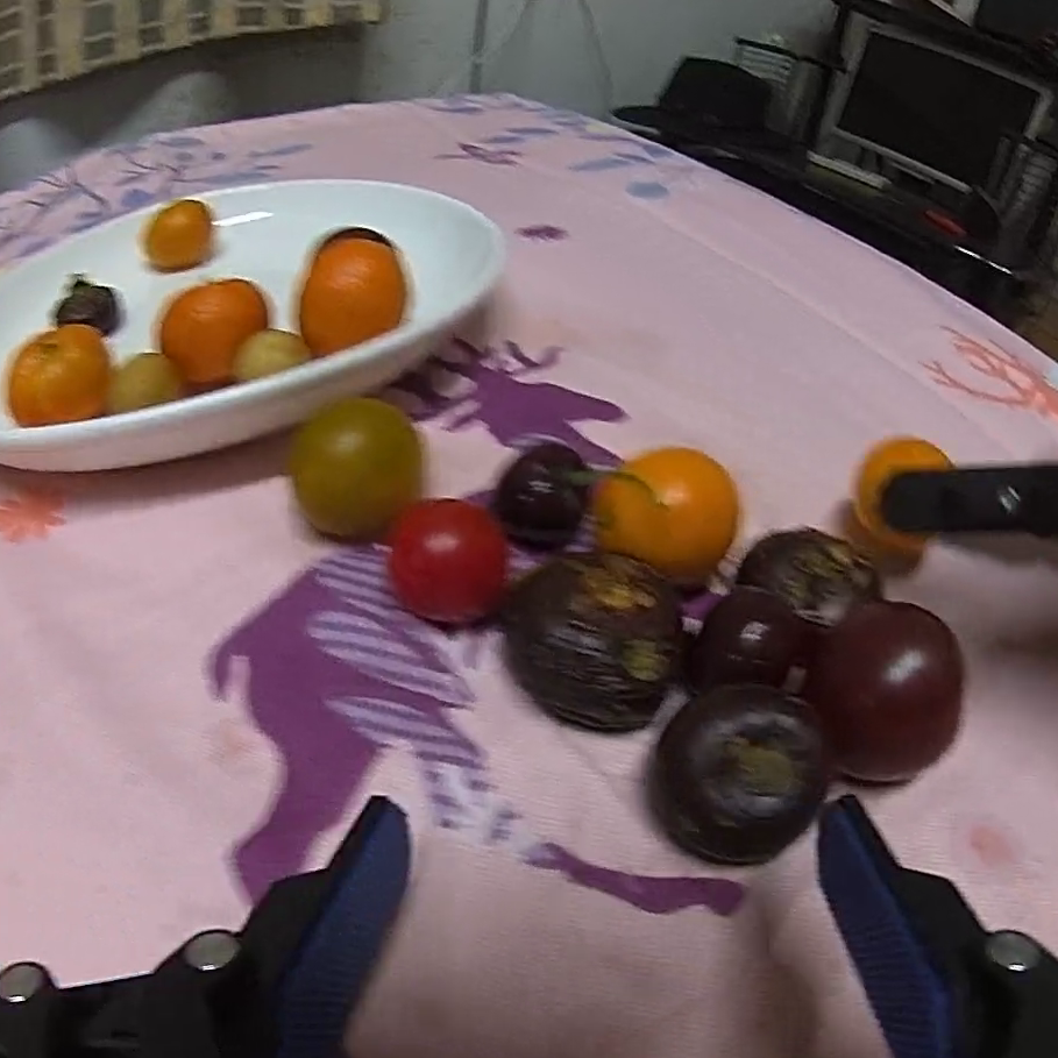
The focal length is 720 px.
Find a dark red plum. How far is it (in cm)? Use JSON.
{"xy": [892, 690], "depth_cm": 14.5}
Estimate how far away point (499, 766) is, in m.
0.15
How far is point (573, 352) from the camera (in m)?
0.27
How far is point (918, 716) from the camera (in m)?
0.15
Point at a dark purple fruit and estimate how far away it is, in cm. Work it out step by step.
Location: (740, 774)
Opposite edges: (647, 776), (829, 776)
Apparent span = 829 - 647 = 182 px
True span ≈ 3.7 cm
Distance = focal length * true span / apparent span = 720 * 3.7 / 182 = 14.6 cm
